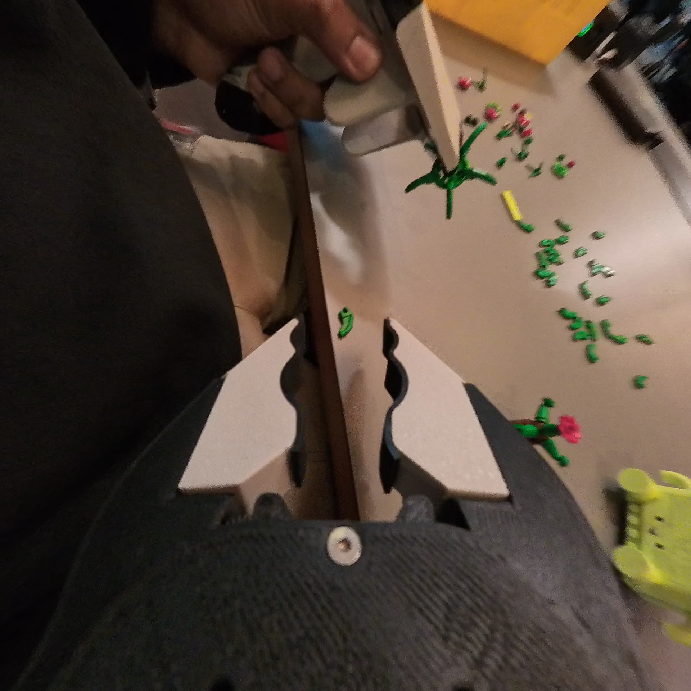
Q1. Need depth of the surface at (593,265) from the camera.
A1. The surface at (593,265) sits about 28.9 cm away.

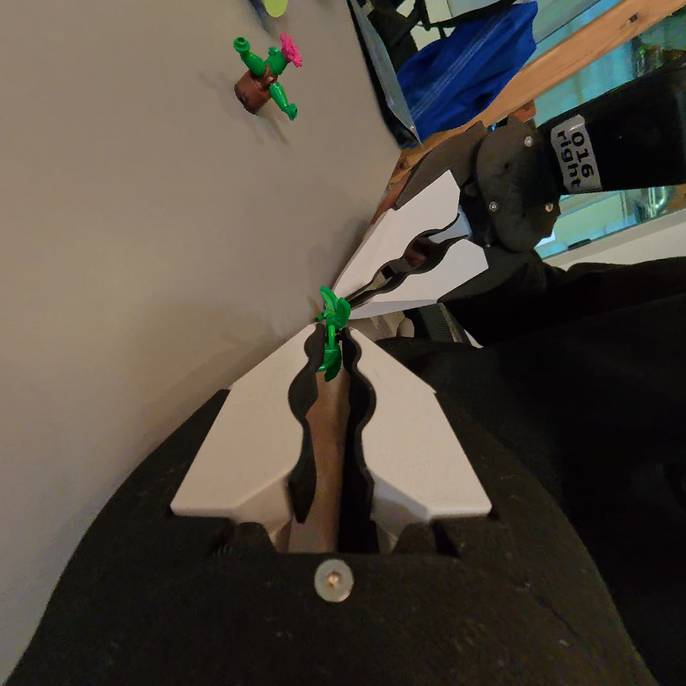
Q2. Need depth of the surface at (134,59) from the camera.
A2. The surface at (134,59) sits about 13.5 cm away.

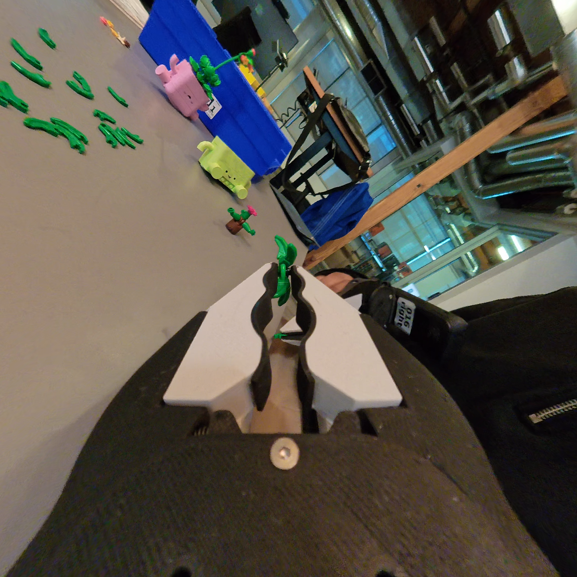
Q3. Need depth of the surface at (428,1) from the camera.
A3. The surface at (428,1) sits about 328.2 cm away.

